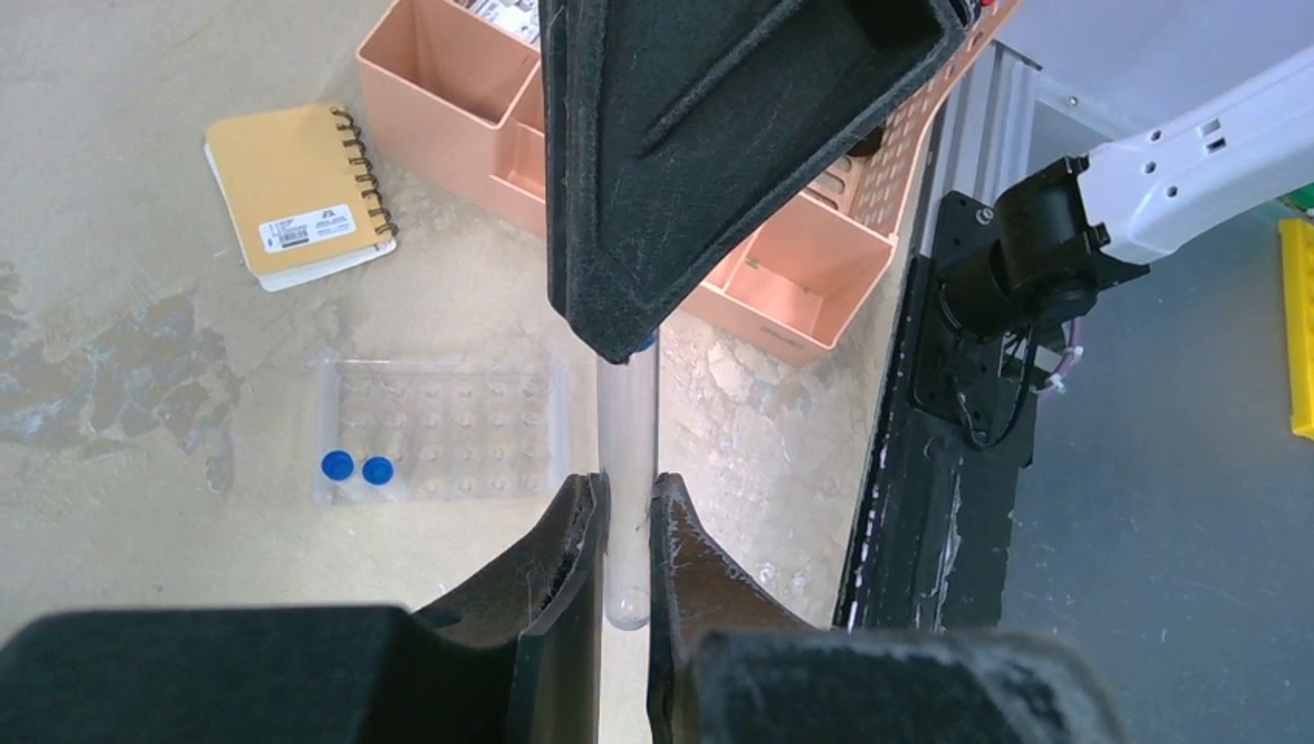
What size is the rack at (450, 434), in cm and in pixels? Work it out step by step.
Physical size ≈ 14.2 cm
Opposite edges: (319, 432), (569, 422)
Size in the image = √((569 - 319)² + (432 - 422)²) = 250 px
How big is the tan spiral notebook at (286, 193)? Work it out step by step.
Physical size ≈ 8.4 cm
Opposite edges: (229, 214), (369, 164)
Size in the image = √((369 - 229)² + (214 - 164)²) = 149 px
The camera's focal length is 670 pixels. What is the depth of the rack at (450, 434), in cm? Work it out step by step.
Depth = focal length · physical size / size in the image = 670 · 14.2 / 250 = 38.1 cm
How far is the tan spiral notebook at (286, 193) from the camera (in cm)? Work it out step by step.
Depth = focal length · physical size / size in the image = 670 · 8.4 / 149 = 37.8 cm
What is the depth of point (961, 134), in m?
0.590
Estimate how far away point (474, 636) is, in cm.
6.4
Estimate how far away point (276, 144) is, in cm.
40.1
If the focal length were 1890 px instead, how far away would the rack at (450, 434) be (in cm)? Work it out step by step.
Depth = focal length · physical size / size in the image = 1890 · 14.2 / 250 = 107.4 cm
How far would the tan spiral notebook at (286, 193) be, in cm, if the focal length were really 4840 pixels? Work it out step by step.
Depth = focal length · physical size / size in the image = 4840 · 8.4 / 149 = 272.9 cm
